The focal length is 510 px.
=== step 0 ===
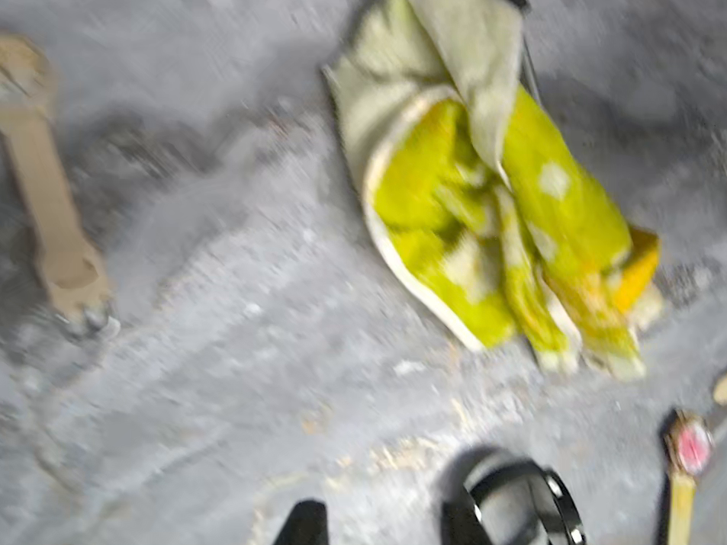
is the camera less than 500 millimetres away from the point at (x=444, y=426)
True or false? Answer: True.
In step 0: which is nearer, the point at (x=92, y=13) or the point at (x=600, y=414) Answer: The point at (x=92, y=13) is nearer the lens.
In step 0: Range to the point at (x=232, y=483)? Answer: Looks like 231 millimetres.
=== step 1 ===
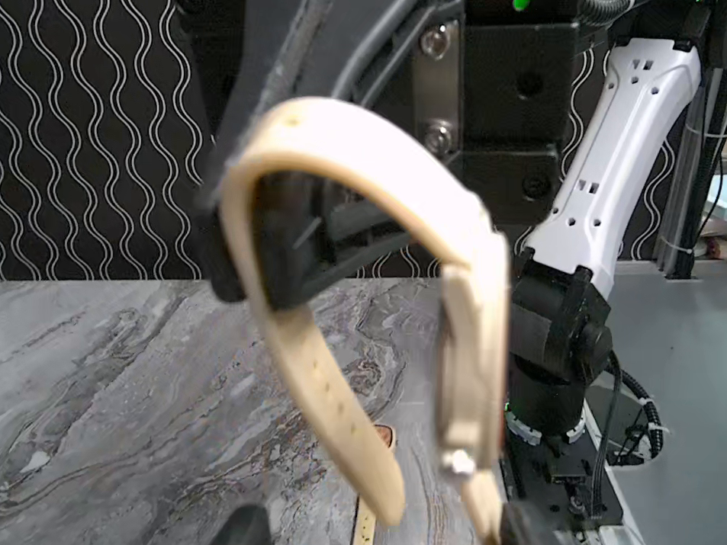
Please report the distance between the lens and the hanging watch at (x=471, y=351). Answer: 58 millimetres, roughly.
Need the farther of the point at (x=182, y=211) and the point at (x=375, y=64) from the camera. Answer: That's the point at (x=182, y=211).
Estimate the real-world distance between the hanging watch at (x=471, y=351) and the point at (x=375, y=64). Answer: It comes to 54 millimetres.
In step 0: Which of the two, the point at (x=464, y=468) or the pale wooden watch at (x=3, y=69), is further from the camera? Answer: The more distant is the point at (x=464, y=468).
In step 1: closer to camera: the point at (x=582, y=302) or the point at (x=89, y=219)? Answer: The point at (x=582, y=302) is closer.
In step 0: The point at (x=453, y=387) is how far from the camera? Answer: Its depth is about 271 millimetres.
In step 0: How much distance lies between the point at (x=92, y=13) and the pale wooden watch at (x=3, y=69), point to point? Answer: About 43 millimetres.
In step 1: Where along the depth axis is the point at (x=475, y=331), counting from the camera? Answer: Estimated at 58 millimetres.
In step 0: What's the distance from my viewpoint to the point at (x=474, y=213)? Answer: It's roughly 258 millimetres from the lens.
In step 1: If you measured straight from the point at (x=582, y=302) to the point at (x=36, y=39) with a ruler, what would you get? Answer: They're about 702 millimetres apart.
